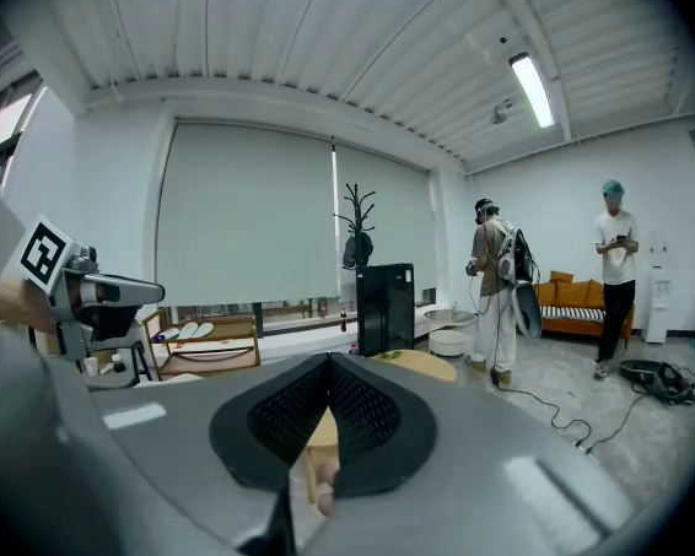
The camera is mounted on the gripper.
farther from camera: the spot at (x=378, y=118) or the spot at (x=232, y=279)?
=> The spot at (x=378, y=118).
Given 4 ft, is the spot at (x=415, y=208) nearer the camera than that? (yes/no)
=> No.
Would the spot at (x=435, y=174) be more than 4 ft from the camera in this shot? (yes/no)
=> Yes.
Which is nearest the camera out of the spot at (x=303, y=125) and the spot at (x=273, y=112)?
=> The spot at (x=273, y=112).
How far off is the spot at (x=307, y=196) from whoever took this picture, in feet?
=> 5.8 ft.
Straight-line distance, the spot at (x=415, y=208) to the spot at (x=232, y=279), in feet?
=> 8.2 ft.
